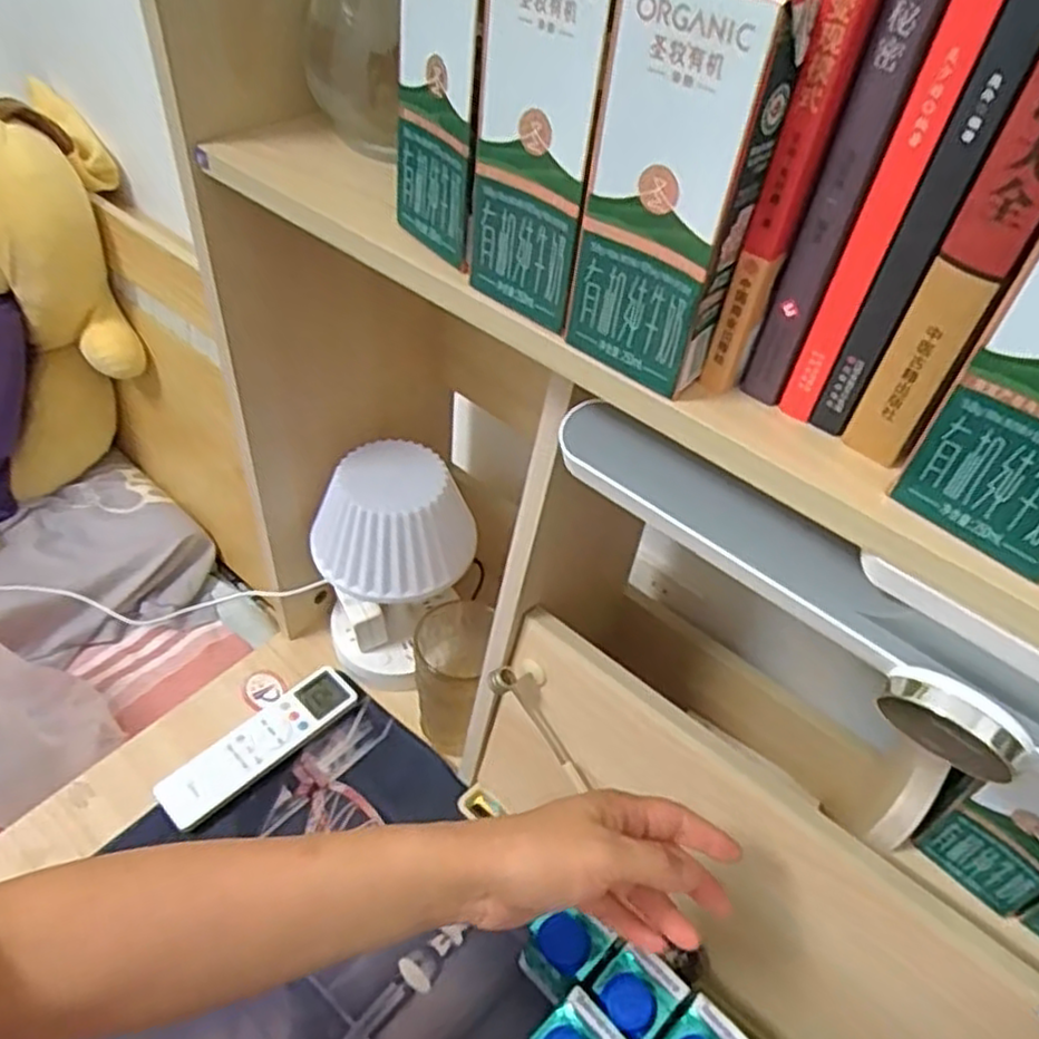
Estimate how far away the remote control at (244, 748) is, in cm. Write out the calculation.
Opposite edges: (165, 814), (347, 678)
Real span across the line of sight ≈ 19.7 cm
Span in pixels = √((347 - 165)² + (814 - 678)²) = 227 px
Focal length ≈ 780 px
Depth = focal length · real span / span in pixels = 780 · 19.7 / 227 = 67.7 cm
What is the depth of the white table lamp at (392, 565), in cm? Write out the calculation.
Opposite edges: (392, 440), (392, 690)
Real span across the line of sight ≈ 22.2 cm
Span in pixels = 690 - 440 = 250 px
Depth = focal length · real span / span in pixels = 780 · 22.2 / 250 = 69.3 cm
